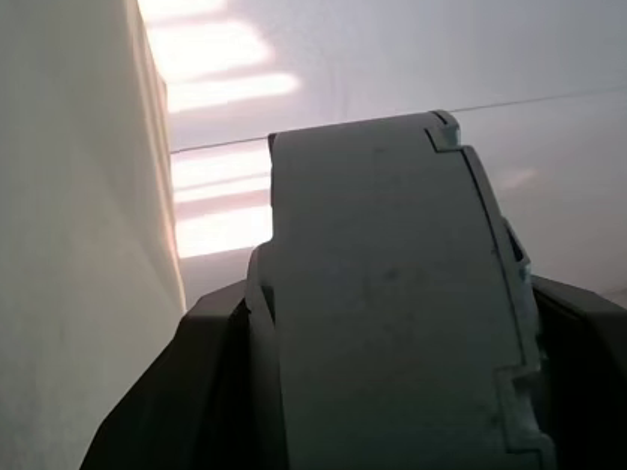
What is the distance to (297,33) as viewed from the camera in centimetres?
93.4

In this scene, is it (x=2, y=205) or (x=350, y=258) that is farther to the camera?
(x=2, y=205)

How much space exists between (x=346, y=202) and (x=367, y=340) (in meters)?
0.02

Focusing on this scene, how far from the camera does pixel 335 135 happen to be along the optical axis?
0.10m

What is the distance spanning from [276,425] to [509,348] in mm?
29

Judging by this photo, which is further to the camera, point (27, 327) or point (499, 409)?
point (27, 327)

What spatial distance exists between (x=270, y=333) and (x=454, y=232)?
2.8cm

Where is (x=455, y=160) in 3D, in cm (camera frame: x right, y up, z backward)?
(2.1, 1.1, -8.7)

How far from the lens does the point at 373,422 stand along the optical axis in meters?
0.07

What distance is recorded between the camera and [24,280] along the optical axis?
0.29 m

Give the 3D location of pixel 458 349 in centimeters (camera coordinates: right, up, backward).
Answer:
(1.7, -1.3, -6.9)

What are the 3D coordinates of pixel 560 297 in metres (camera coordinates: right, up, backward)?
(0.034, -0.009, -0.080)

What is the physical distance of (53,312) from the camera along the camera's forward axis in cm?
31.7

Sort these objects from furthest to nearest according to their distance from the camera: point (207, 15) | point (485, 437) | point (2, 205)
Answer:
1. point (207, 15)
2. point (2, 205)
3. point (485, 437)

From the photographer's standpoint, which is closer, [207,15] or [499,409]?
[499,409]

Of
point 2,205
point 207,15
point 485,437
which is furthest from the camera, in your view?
point 207,15

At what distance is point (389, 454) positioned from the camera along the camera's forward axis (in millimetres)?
63

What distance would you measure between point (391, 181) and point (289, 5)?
0.88 m

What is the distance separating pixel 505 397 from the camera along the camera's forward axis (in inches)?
2.59

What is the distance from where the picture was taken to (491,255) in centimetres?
7.7

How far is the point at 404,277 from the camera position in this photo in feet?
0.24

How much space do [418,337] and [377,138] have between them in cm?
3.7
